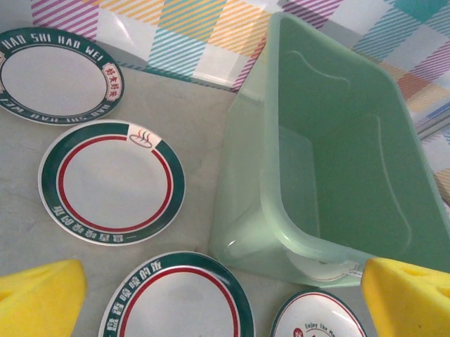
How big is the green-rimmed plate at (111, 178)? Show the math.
Actual size ≈ 17.9 cm
Edges: (38, 182), (184, 182)
Size in the image = 184 − 38 = 146 px
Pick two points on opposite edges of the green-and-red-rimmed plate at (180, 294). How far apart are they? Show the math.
Actual size ≈ 16.1 cm
Edges: (113, 294), (245, 294)
Size in the image = 245 − 113 = 132 px
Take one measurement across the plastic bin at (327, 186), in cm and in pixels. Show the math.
Actual size ≈ 36.2 cm
Edges: (325, 286), (358, 54)
Size in the image = √((358 − 325)² + (286 − 54)²) = 234 px
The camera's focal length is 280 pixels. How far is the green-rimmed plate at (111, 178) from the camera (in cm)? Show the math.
Depth = focal length × actual size ÷ size in the image = 280 × 17.9 ÷ 146 = 34.3 cm
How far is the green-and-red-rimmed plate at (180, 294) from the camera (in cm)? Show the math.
Depth = focal length × actual size ÷ size in the image = 280 × 16.1 ÷ 132 = 34.2 cm
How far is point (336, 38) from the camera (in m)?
0.499
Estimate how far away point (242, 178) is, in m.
0.337
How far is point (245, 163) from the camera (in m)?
0.341
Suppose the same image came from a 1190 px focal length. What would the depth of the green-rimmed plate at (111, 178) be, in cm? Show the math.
Depth = focal length × actual size ÷ size in the image = 1190 × 17.9 ÷ 146 = 145.9 cm
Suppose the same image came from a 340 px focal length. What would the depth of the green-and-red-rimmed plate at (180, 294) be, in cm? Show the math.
Depth = focal length × actual size ÷ size in the image = 340 × 16.1 ÷ 132 = 41.5 cm
